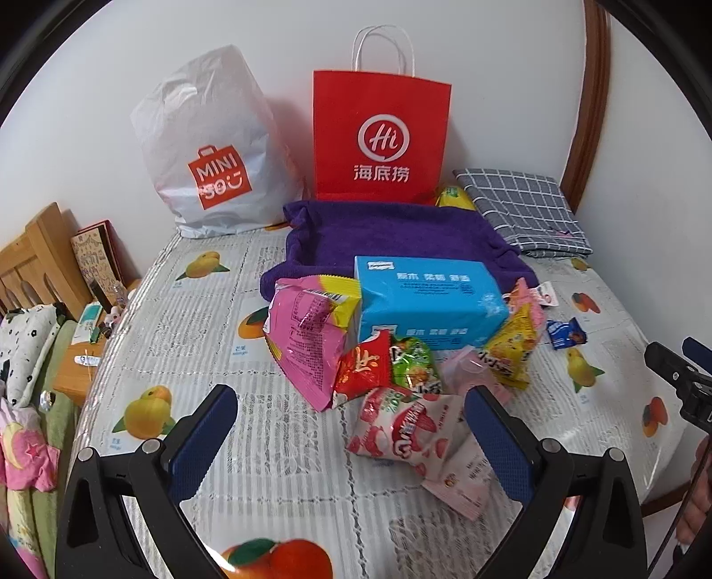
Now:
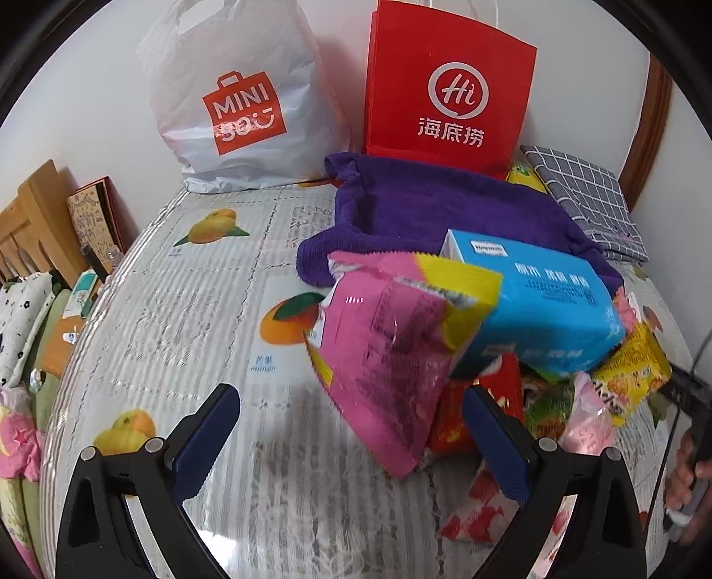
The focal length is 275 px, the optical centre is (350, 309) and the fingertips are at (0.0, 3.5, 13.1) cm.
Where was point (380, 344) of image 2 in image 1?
[296, 325]
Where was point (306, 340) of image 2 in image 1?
[264, 332]
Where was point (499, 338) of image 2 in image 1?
[381, 322]
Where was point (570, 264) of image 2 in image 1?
[457, 267]
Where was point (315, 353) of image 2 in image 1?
[270, 340]
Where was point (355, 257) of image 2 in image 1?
[291, 281]
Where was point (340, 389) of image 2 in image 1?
[284, 360]
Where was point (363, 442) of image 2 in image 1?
[298, 390]
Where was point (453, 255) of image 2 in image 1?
[356, 273]
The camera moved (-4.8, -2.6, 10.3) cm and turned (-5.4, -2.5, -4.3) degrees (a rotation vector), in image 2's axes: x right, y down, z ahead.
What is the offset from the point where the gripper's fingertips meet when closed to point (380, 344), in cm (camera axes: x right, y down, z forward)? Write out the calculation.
In image 1: (296, 325)
Lens distortion: small
With the camera's turn undone = (296, 325) rotated by (5.4, 2.5, 4.3) degrees = (308, 295)
Disparity in x = 308 − 380 = -72 px
Pixels from centre = 308 − 350 = -42 px
Depth = (focal length × move right − pixels from centre × move ahead) / disparity = (275 × (-4.8) − (-42) × 10.3) / (-72) = (-1320 − (-432.6)) / (-72) = -887.4 / (-72) = 12.3 cm
Right of the camera = (x − centre x) × depth / focal length = (380 − 350) × 12.3 / 275 = 1.3 cm
Down from the camera = (y − centre y) × depth / focal length = (344 − 309) × 12.3 / 275 = 1.6 cm
From the fingertips = (right, down, depth) − fingertips = (1.3, 1.6, 12.3) − (0.0, 3.5, 13.1) = (1.3, -1.9, -0.8) cm
Would closing now pinch that exact spot? no
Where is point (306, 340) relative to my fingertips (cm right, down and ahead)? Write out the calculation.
In image 1: (264, 332)
Lens distortion: small
With the camera's turn undone = (264, 332) rotated by (5.4, 2.5, 4.3) degrees = (277, 300)
Disparity in y = 300 − 340 = -40 px
Pixels from centre = 300 − 309 = -9 px
Depth = (focal length × move down − pixels from centre × move ahead) / disparity = (275 × (-2.6) − (-9) × 10.3) / (-40) = (-715 − (-92.7)) / (-40) = -622.3 / (-40) = 15.6 cm
Right of the camera = (x − centre x) × depth / focal length = (306 − 350) × 15.6 / 275 = -2.5 cm
Down from the camera = (y − centre y) × depth / focal length = (340 − 309) × 15.6 / 275 = 1.8 cm
From the fingertips = (right, down, depth) − fingertips = (-2.5, 1.8, 15.6) − (0.0, 3.5, 13.1) = (-2.5, -1.7, 2.5) cm
Would closing now pinch that exact spot? no
